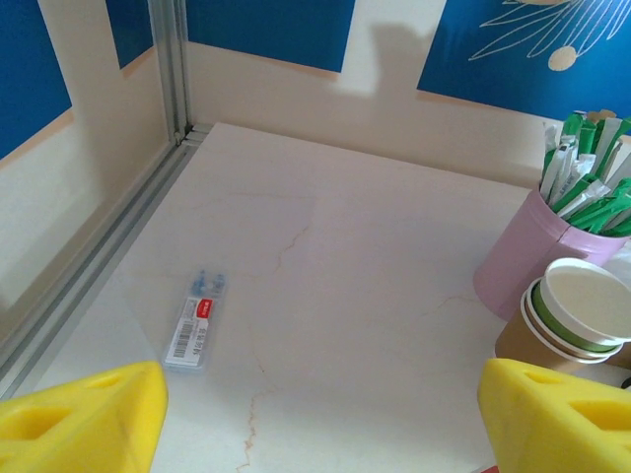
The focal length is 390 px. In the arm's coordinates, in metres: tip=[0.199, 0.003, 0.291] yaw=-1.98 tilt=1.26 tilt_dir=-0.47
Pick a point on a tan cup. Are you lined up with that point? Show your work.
Tan cup: at (513, 345)
Where the gripper would land if it went straight down: below the picture
Error right in the picture ≈ 0.236 m
Error up in the picture ≈ 0.161 m
Picture right, in the arm's axes = (cos(yaw), sin(yaw)) = (cos(-1.98), sin(-1.98)) = (-0.398, -0.917)
Picture up, in the arm's axes = (-sin(yaw), cos(yaw)) = (0.917, -0.398)
Move = error right × picture right + error up × picture up = 0.236 × (-0.398, -0.917) + 0.161 × (0.917, -0.398) = (0.054, -0.280) m
New position = tip + move = (0.199, 0.003) + (0.054, -0.280) = (0.253, -0.277) m
Length of the move = √(0.054² + (-0.280)²) = 0.285 m
Lined up (within 0.02 m)? 0.285 ≥ 0.02, so no
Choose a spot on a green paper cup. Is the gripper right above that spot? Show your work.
Green paper cup: at (558, 327)
Where the gripper would land if it went straight down: below the picture
Error right in the picture ≈ 0.239 m
Error up in the picture ≈ 0.144 m
Picture right, in the arm's axes = (cos(yaw), sin(yaw)) = (cos(-1.98), sin(-1.98)) = (-0.398, -0.917)
Picture up, in the arm's axes = (-sin(yaw), cos(yaw)) = (0.917, -0.398)
Move = error right × picture right + error up × picture up = 0.239 × (-0.398, -0.917) + 0.144 × (0.917, -0.398) = (0.037, -0.276) m
New position = tip + move = (0.199, 0.003) + (0.037, -0.276) = (0.236, -0.273) m
Length of the move = √(0.037² + (-0.276)²) = 0.278 m
Lined up (within 0.02 m)? 0.278 ≥ 0.02, so no
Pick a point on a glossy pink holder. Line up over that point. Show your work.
Glossy pink holder: at (523, 256)
Where the gripper would land if it went straight down: below the picture
Error right in the picture ≈ 0.259 m
Error up in the picture ≈ 0.247 m
Picture right, in the arm's axes = (cos(yaw), sin(yaw)) = (cos(-1.98), sin(-1.98)) = (-0.398, -0.917)
Picture up, in the arm's axes = (-sin(yaw), cos(yaw)) = (0.917, -0.398)
Move = error right × picture right + error up × picture up = 0.259 × (-0.398, -0.917) + 0.247 × (0.917, -0.398) = (0.123, -0.336) m
New position = tip + move = (0.199, 0.003) + (0.123, -0.336) = (0.322, -0.333) m
Length of the move = √(0.123² + (-0.336)²) = 0.358 m
Lined up before moving (within 0.02 m)? 0.358 ≥ 0.02, so no
